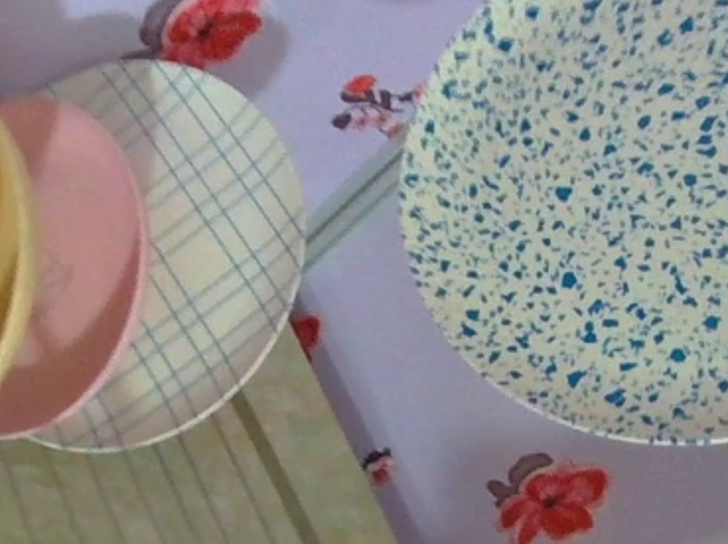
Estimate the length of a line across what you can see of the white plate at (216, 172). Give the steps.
Actual size ≈ 23.5 cm
Edges: (166, 435), (181, 67)
Size in the image = √((181 - 166)² + (435 - 67)²) = 368 px
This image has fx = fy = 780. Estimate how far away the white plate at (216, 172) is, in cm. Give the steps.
Distance from the camera = focal length × actual size / size in the image = 780 × 23.5 / 368 = 49.8 cm
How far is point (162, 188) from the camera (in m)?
0.490
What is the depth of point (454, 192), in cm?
39.5
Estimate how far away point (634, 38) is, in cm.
36.8
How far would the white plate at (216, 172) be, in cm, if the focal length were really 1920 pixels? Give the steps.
Distance from the camera = focal length × actual size / size in the image = 1920 × 23.5 / 368 = 122.6 cm
